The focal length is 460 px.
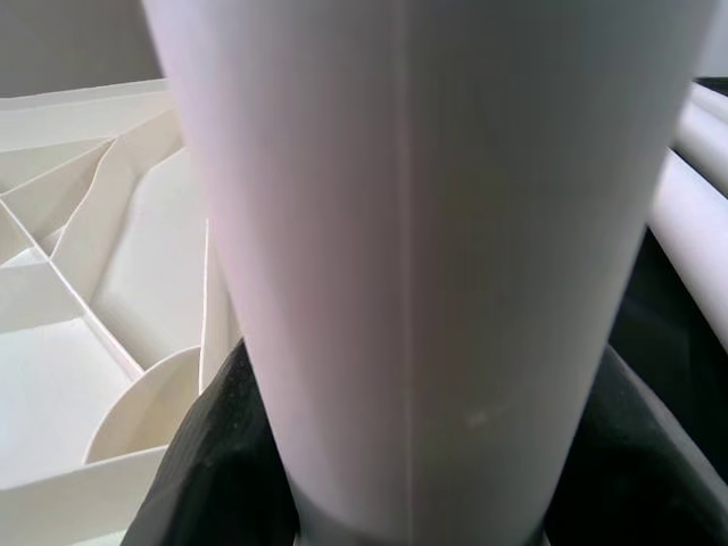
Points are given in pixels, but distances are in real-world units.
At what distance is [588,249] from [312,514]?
49 millimetres

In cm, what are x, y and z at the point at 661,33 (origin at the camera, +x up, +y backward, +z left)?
(2.1, -4.2, -2.7)

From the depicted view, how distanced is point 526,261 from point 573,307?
0.011 meters

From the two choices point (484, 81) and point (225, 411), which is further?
point (225, 411)

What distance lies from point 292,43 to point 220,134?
0.046 feet

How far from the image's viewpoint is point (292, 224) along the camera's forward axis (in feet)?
0.165

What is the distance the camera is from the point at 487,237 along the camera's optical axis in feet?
0.151

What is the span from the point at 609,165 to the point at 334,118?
2.8 cm

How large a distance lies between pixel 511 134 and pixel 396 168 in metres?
0.011

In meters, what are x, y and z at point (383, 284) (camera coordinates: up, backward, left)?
(-0.002, -0.049, -0.002)

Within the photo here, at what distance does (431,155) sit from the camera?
42 mm

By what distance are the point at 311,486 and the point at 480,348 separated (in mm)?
29

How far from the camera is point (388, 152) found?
43 millimetres

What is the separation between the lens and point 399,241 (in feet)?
0.154

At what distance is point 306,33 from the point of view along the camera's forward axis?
0.040 metres

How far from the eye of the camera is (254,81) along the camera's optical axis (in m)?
0.045

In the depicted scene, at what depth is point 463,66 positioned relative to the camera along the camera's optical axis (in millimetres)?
39

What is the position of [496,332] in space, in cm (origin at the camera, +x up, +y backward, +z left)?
(-0.8, -5.1, -1.5)

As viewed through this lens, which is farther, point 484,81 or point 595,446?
point 595,446

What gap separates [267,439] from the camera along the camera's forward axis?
0.061m
